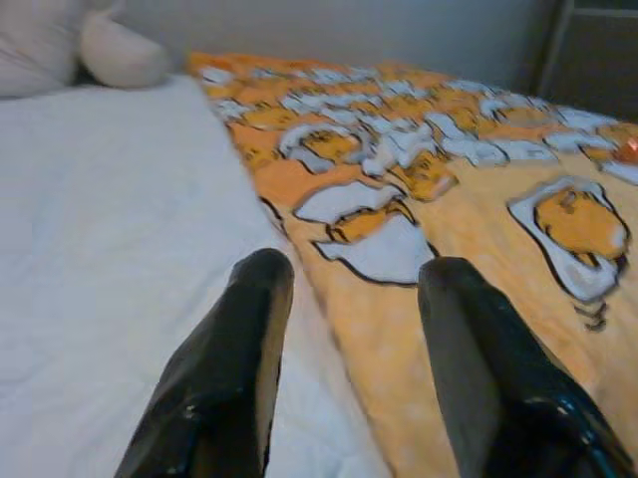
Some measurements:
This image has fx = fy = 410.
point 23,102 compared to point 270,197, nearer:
Point 270,197
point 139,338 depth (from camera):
334 millimeters
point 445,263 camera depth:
98 millimeters
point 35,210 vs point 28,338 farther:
Point 35,210
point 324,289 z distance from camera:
358 millimeters
